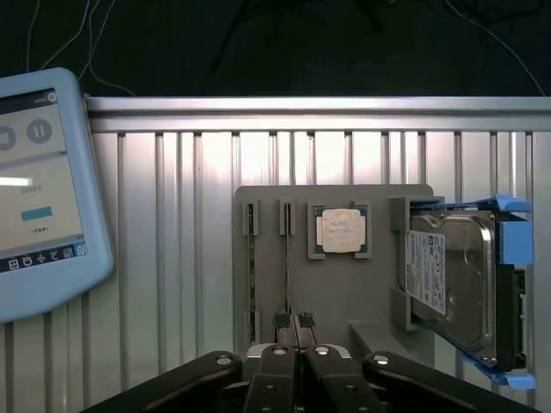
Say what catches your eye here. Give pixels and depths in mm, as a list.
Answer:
- grey moulded parts tray [344,292]: 352 mm
- long thin green ram stick [287,258]: 348 mm
- square silver processor chip [339,231]: 339 mm
- twin stick [250,258]: 345 mm

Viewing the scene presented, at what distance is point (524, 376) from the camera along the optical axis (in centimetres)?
20.0

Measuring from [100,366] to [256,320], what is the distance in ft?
0.578

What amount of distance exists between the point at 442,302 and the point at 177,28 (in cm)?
124.9

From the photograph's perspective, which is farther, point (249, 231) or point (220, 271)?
point (220, 271)

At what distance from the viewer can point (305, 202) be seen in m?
0.352

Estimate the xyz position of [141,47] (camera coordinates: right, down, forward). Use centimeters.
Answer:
(-46.6, -57.2, 117.8)

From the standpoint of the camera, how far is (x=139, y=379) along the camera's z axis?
1.164ft

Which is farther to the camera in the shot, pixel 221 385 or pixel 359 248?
pixel 359 248

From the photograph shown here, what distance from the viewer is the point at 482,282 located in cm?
21.3

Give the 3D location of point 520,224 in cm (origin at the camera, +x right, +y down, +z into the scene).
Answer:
(14.9, 0.9, 20.3)

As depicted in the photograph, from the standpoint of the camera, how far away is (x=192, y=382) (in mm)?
88

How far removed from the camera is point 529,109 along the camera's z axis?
14.41 inches

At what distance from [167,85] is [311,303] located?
3.470 feet

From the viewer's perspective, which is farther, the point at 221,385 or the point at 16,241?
the point at 16,241

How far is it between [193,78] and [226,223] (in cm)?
96.5

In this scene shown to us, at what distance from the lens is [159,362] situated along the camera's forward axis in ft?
1.167

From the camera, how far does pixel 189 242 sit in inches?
14.05
